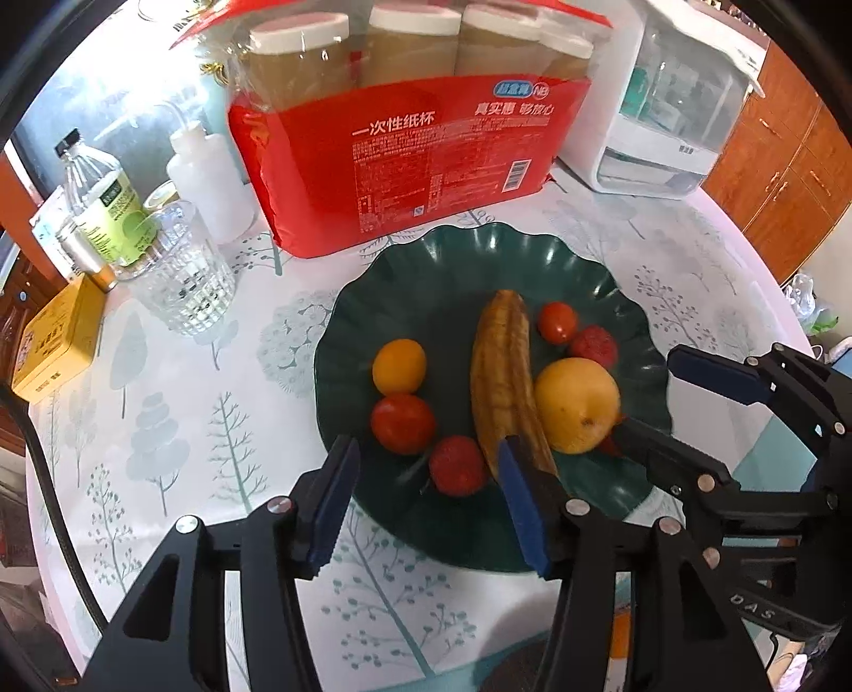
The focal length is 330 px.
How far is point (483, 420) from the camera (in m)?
0.16
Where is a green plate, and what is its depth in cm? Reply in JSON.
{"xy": [427, 289], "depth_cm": 23.0}
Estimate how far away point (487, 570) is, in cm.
14.3
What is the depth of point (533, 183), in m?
0.28
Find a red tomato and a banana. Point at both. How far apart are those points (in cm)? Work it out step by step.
Red tomato: at (400, 419), depth ≈ 16.9 cm
Banana: at (501, 380), depth ≈ 16.4 cm
Offset across the image ≈ 5.5 cm
Depth offset = 16.9 - 16.4 = 0.5 cm
Total distance = √(offset across the image² + depth offset²) = √(5.5² + 0.5²) = 5.5 cm
